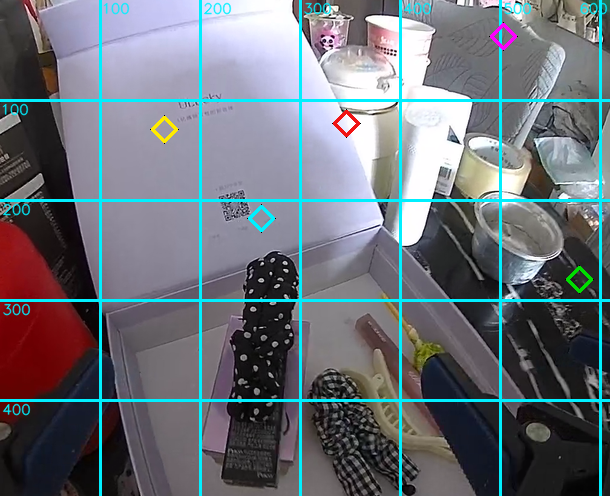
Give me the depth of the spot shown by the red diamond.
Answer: Roughly 11.6 inches
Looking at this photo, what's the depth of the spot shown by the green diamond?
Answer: Roughly 13.1 inches
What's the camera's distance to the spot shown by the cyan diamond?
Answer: Roughly 10.3 inches
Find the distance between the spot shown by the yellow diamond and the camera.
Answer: Roughly 9.9 inches
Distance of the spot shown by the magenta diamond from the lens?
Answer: Roughly 20.7 inches
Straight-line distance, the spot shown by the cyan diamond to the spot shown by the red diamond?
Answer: Roughly 4.4 inches
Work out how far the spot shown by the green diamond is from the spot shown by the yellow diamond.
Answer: Roughly 17.3 inches
